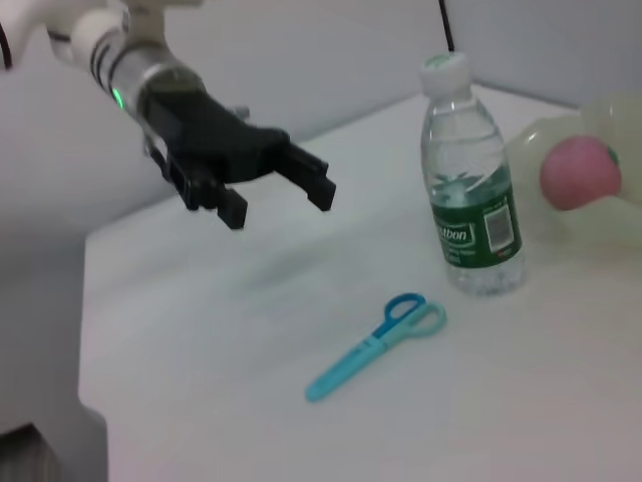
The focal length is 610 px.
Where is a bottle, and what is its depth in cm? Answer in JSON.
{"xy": [464, 163], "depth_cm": 41.1}
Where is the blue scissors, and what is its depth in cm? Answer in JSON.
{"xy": [399, 328], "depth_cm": 44.8}
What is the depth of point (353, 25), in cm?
86.8
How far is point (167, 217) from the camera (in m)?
0.810
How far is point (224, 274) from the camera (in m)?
0.622
